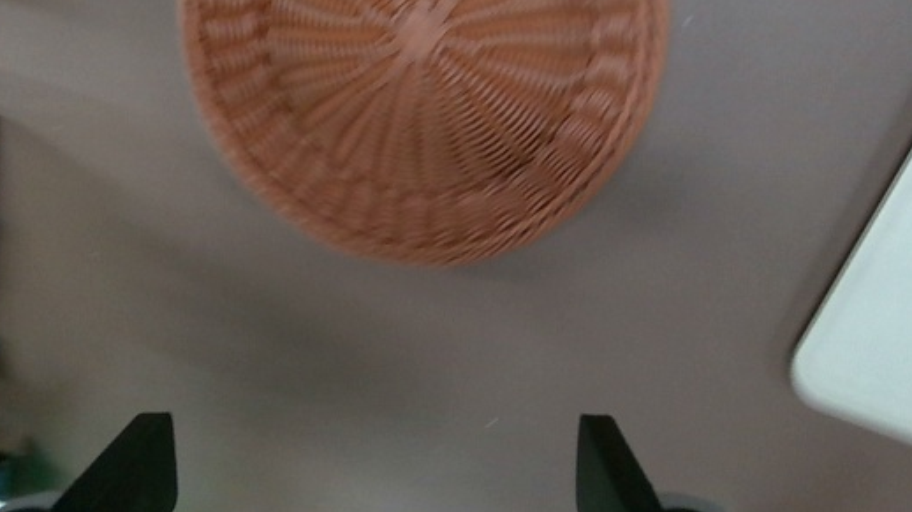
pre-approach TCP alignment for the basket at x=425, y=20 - Right by 0.009 m, up by 0.123 m
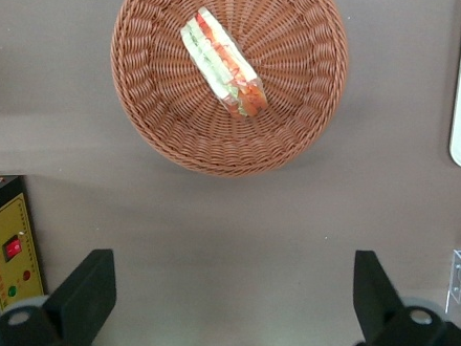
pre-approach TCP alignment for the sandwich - Left by 0.034 m, up by 0.072 m
